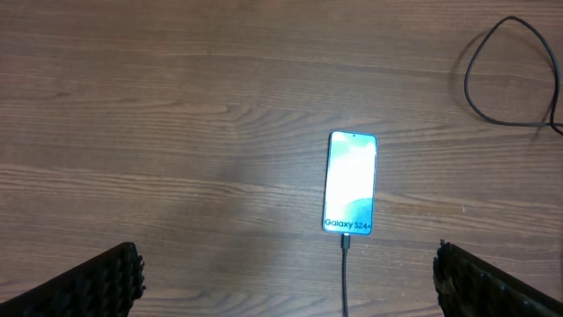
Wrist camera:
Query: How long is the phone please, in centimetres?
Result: 15.6
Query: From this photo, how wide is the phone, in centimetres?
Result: 7.6
